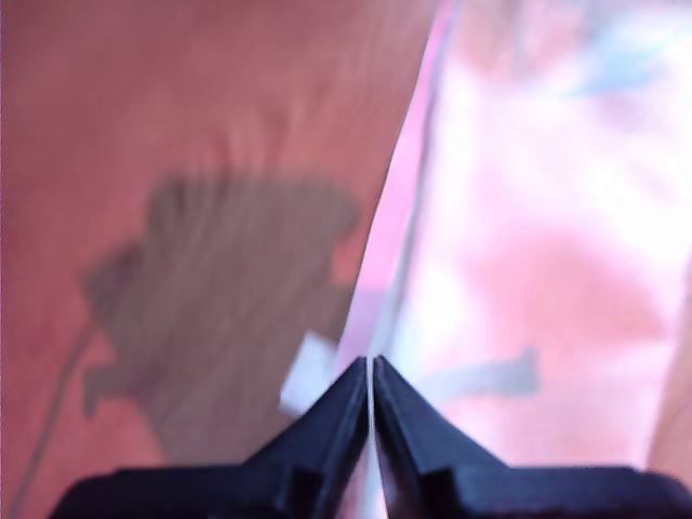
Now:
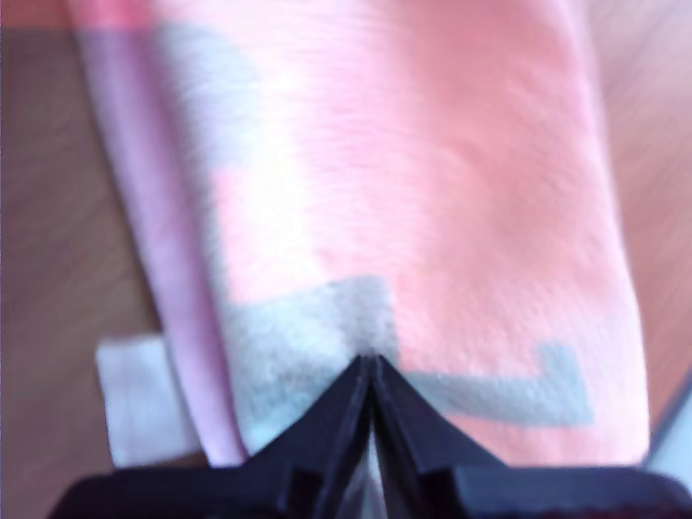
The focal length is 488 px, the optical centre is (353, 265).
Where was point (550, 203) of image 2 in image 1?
out of view
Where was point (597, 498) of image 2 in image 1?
on the gripper
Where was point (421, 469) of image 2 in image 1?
on the gripper
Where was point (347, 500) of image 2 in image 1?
on the gripper
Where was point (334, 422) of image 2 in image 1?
on the gripper
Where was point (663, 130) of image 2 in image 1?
out of view
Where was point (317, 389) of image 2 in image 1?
moved
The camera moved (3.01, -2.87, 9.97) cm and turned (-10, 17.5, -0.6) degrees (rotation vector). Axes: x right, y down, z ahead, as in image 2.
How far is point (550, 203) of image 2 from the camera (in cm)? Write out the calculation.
Match in image 1: out of view, so can't triangulate
Estimated depth ≈ 14.3 cm
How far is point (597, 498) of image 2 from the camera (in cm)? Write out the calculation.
Match in image 1: it moves with the camera, so can't triangulate
Estimated depth ≈ 5.2 cm
